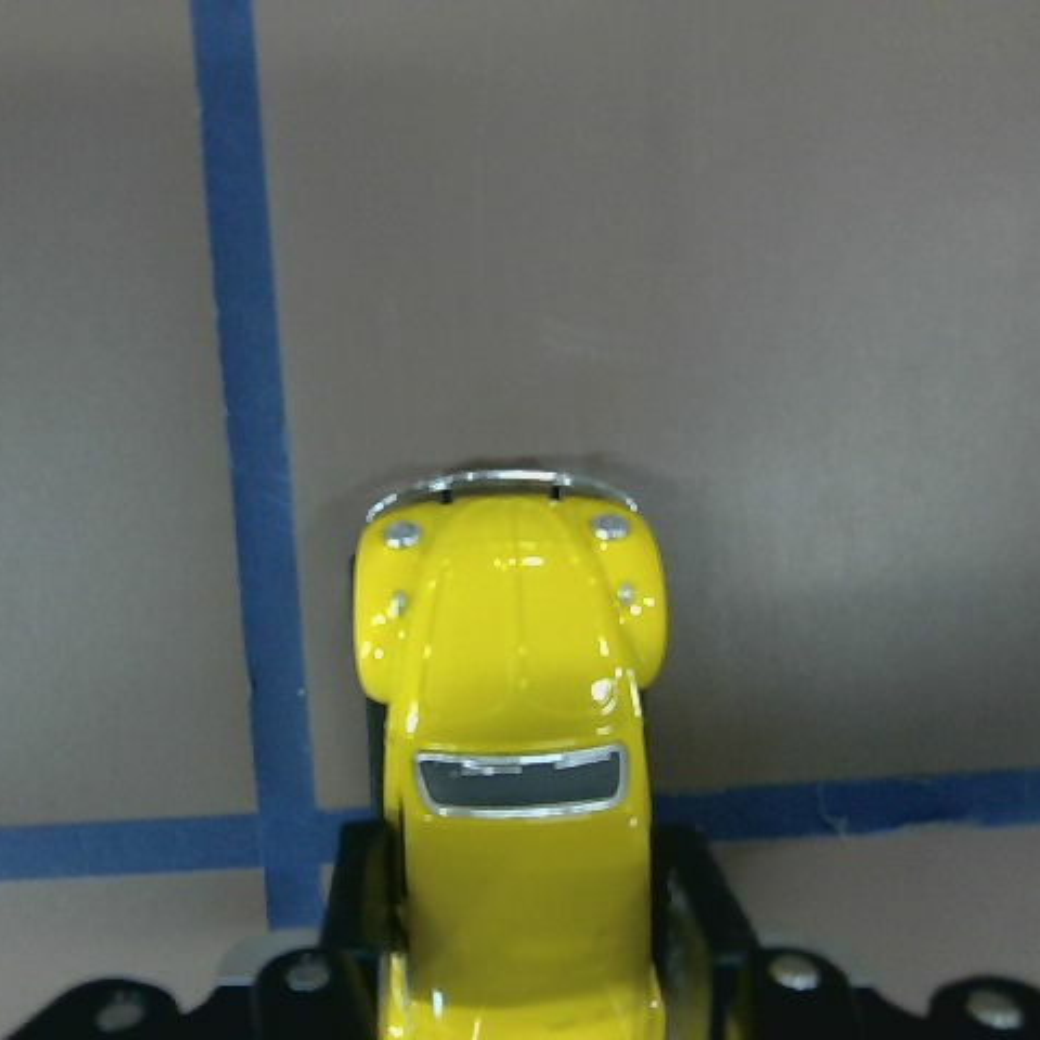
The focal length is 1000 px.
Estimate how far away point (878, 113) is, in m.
0.163
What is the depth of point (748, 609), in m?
0.173
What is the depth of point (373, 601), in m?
0.150
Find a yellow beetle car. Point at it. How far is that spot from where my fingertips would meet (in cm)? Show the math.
Where the fingertips would meet: pixel (519, 883), depth ≈ 16.0 cm
Yellow beetle car: pixel (512, 713), depth ≈ 14.1 cm
Ahead = object depth - fingertip depth = 14.1 - 16.0 = -1.9 cm
Right of the fingertips ≈ -0.2 cm
Down from the fingertips ≈ -3.1 cm
Distance = sqrt(ahead^2 + right^2 + down^2) = sqrt((-1.9)^2 + (-0.2)^2 + (-3.1)^2) = 3.6 cm
